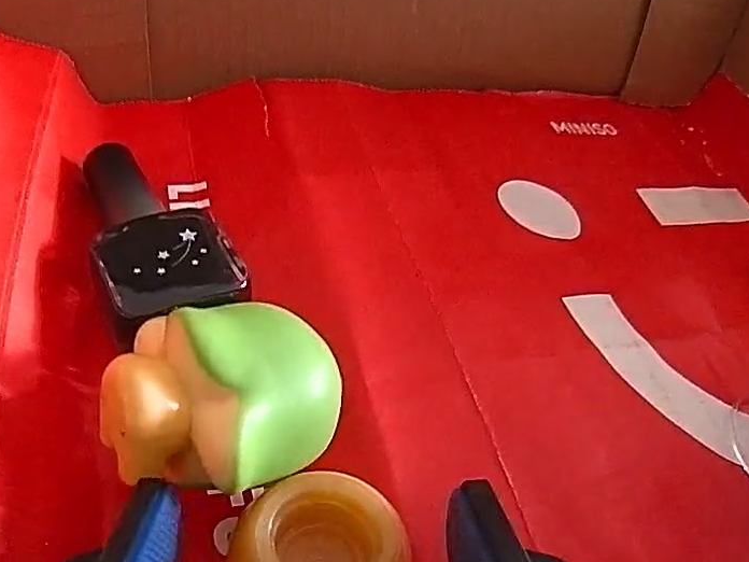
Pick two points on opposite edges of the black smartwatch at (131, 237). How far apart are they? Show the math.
Actual size: about 3.1 cm
Endpoints: (91, 253), (206, 210)
Size in the image = sqrt((206 - 91)^2 + (253 - 210)^2) = 123 px
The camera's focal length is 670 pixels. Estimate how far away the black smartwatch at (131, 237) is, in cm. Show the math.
Distance from the camera = focal length * actual size / size in the image = 670 * 3.1 / 123 = 16.9 cm
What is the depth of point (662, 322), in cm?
18.8
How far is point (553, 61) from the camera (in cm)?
26.0
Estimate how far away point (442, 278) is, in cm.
18.6
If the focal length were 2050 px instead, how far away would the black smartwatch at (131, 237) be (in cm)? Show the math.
Distance from the camera = focal length * actual size / size in the image = 2050 * 3.1 / 123 = 51.7 cm
